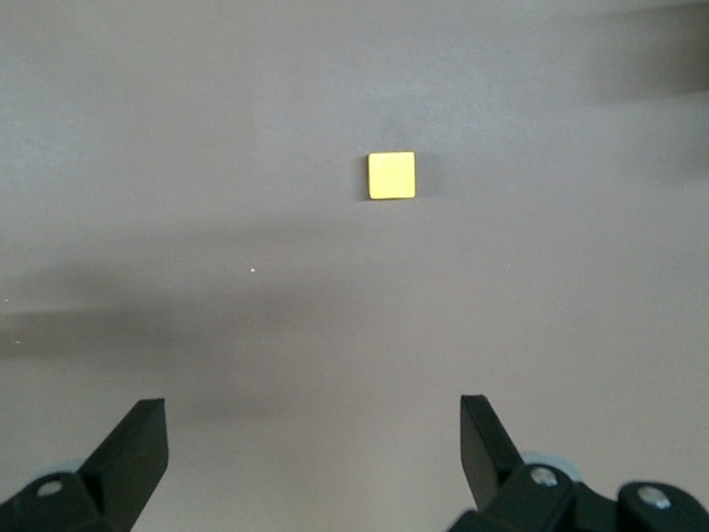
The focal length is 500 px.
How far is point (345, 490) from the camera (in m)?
0.647
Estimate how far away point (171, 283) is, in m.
0.614
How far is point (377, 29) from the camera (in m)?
0.567
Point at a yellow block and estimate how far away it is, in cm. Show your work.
Pixel: (390, 169)
Opposite edges: (368, 176), (415, 174)
Size in the image = √((415 - 368)² + (176 - 174)²) = 47 px
True size ≈ 5.1 cm
Distance from the camera = focal length × true size / size in the image = 500 × 5.1 / 47 = 54.3 cm
